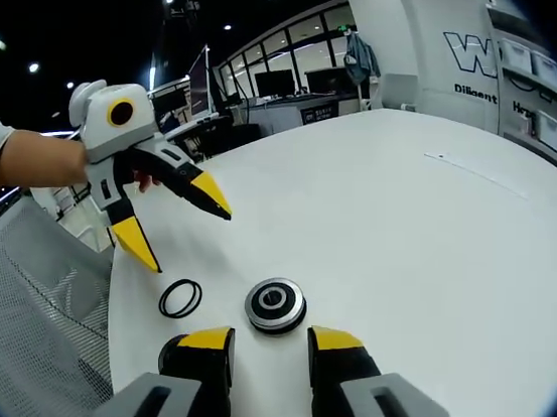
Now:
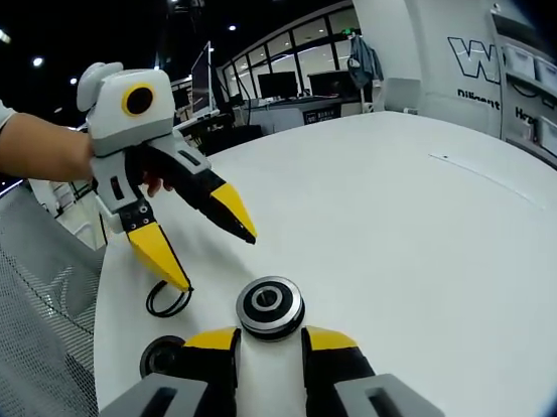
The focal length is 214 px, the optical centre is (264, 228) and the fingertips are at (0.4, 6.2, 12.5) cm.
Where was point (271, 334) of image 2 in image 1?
[276, 330]
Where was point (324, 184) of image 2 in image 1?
[322, 188]
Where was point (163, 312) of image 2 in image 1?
[176, 313]
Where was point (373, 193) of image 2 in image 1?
[369, 196]
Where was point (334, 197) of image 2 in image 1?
[332, 201]
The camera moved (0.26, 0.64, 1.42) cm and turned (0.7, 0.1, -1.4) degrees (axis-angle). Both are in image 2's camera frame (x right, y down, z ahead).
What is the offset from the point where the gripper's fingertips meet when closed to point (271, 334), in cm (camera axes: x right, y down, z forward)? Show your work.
Same point in image 1: (276, 330)
Lens distortion: small
With the camera's turn undone = (276, 330) rotated by (-0.7, -0.1, 1.4) degrees = (273, 333)
Shift in x = 273 - 271 = 2 px, too small to triangulate
Estimated depth ≈ 11.4 cm
Right of the camera ≈ 0.4 cm
Down from the camera ≈ 6.2 cm
Offset = (right, down, depth) - fingertips = (0.4, 6.2, 11.4) - (0.4, 6.2, 12.5) = (0.0, 0.0, -1.1) cm
Would closing now pinch that exact spot? yes
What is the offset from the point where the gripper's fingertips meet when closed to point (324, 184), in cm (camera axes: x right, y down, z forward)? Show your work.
Same point in image 1: (322, 188)
Lens distortion: small
With the camera's turn undone = (322, 188) rotated by (-0.7, -0.1, 1.4) degrees = (322, 192)
Shift in y = 192 - 184 = 8 px, too small to triangulate
Estimated depth ≈ 27.7 cm
Right of the camera ≈ 8.2 cm
Down from the camera ≈ -5.9 cm
Offset = (right, down, depth) - fingertips = (8.2, -5.9, 27.7) - (0.4, 6.2, 12.5) = (7.8, -12.1, 15.2) cm
Would closing now pinch that exact spot? no
